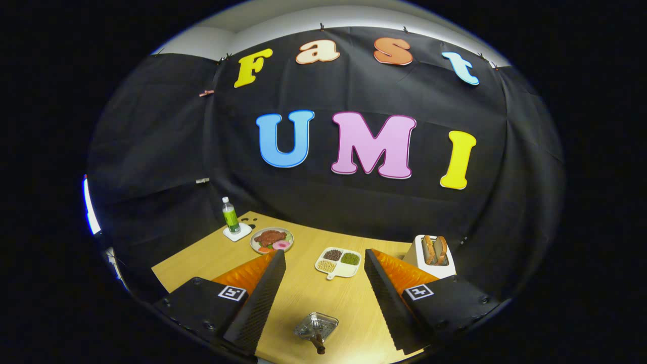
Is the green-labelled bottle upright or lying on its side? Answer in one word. Upright
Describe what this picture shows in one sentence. A fisheye view shows two gripper fingers over a pale wooden table holding a bottle, a plate of food, a divided tray and other items, with colourful letters spelling "Fast UMI" on a black curtain behind.
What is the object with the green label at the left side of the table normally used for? It is a bottle, normally used for holding a drink.
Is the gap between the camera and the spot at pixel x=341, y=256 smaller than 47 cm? No
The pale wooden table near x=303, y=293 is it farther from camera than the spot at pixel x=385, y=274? Yes
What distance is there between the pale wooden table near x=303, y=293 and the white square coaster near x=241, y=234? Approx. 50.0 cm
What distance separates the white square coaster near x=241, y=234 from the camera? Approx. 74.3 cm
